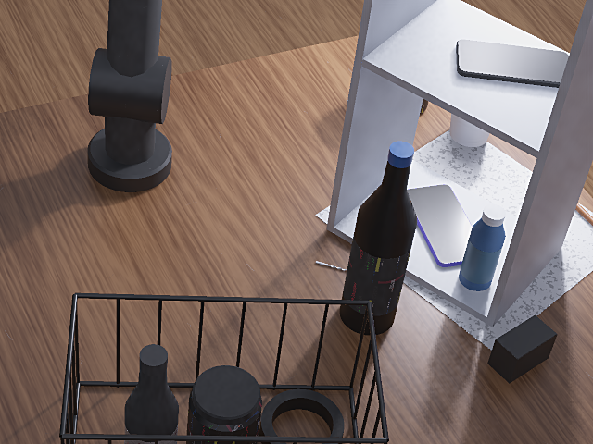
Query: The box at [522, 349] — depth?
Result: It's roughly 1.6 m from the lens.
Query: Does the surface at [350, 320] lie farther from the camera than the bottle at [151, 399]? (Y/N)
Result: Y.
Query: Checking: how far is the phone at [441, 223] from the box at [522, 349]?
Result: Close to 0.3 m.
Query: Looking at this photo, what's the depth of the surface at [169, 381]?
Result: 1.6 m or so.
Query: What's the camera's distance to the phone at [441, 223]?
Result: Roughly 1.8 m.
